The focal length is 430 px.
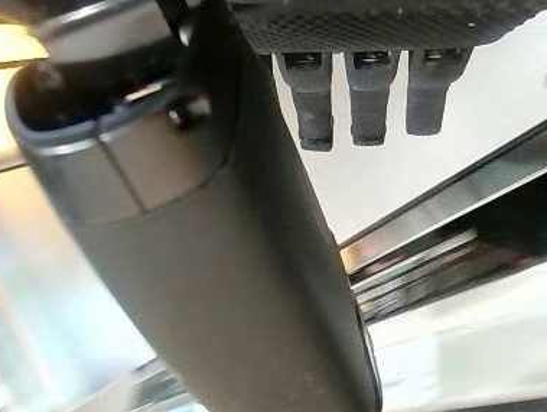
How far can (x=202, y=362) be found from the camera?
0.250 ft

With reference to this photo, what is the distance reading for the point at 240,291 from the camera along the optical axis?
6.8 centimetres

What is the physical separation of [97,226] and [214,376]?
34 millimetres

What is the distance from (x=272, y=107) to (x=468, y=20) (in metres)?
0.033

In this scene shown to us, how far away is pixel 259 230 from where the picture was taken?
64 mm

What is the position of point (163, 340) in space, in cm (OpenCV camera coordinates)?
(-1.8, 2.2, 7.5)

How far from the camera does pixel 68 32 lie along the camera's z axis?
0.183 ft

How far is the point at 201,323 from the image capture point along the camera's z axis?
0.233 feet

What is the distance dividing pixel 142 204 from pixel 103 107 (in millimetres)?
14

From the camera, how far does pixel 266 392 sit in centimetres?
8.1

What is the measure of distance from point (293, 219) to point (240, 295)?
0.014 metres

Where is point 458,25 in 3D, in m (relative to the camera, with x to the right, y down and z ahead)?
(0.029, -0.028, 0.067)

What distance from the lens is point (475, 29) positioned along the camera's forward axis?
0.222ft

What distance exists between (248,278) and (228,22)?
35 millimetres

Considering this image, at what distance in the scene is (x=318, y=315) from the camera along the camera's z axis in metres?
0.076

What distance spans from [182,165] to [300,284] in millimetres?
28

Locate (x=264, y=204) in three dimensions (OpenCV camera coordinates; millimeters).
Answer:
(-1, 0, 63)

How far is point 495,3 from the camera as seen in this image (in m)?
0.059
